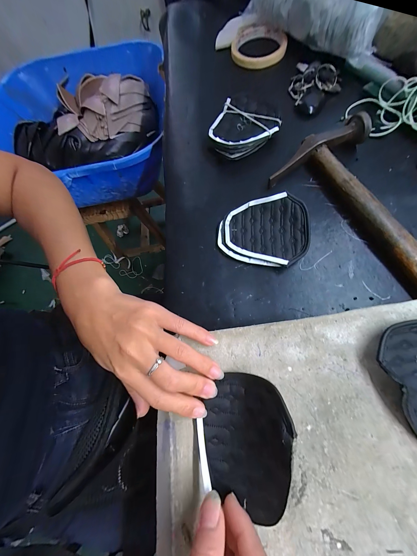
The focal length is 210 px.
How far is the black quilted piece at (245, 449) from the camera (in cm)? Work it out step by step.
Opposite edges: (268, 381), (253, 523)
Actual size ≈ 11.4 cm
Apparent size = √((268 - 253)² + (523 - 381)²) = 143 px
Distance from the camera = focal length · actual size / apparent size = 210 · 11.4 / 143 = 16.7 cm
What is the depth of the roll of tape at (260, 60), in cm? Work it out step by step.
Opposite edges: (230, 46), (287, 46)
Actual size ≈ 9.4 cm
Apparent size = 287 - 230 = 57 px
Distance from the camera = focal length · actual size / apparent size = 210 · 9.4 / 57 = 34.6 cm
